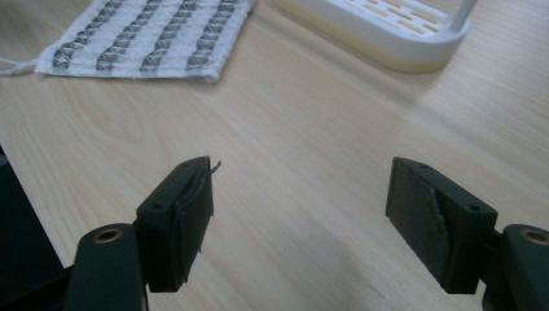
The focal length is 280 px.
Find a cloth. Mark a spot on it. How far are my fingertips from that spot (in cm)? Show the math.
Where the fingertips would meet: at (296, 172), depth ≈ 11.2 cm
Cloth: at (145, 39), depth ≈ 21.4 cm
Forward = object depth - fingertip depth = 21.4 - 11.2 = 10.2 cm
Right of the fingertips ≈ -10.7 cm
Down from the fingertips ≈ -9.5 cm
Straight-line distance = √(forward² + right² + down²) = √(10.2² + (-10.7)² + (-9.5)²) = 17.6 cm
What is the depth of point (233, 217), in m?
0.142
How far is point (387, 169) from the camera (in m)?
0.155
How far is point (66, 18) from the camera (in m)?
0.242
